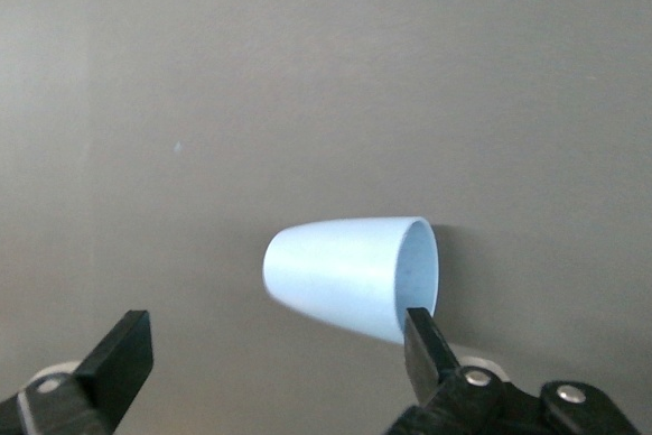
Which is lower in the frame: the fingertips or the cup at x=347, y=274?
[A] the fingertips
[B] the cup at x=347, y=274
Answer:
[A]
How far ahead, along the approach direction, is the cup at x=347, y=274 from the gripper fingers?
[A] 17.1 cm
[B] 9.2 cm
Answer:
[B]
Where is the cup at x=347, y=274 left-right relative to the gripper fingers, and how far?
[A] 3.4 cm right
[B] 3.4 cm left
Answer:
[A]
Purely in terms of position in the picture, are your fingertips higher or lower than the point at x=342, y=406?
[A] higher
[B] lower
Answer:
[A]
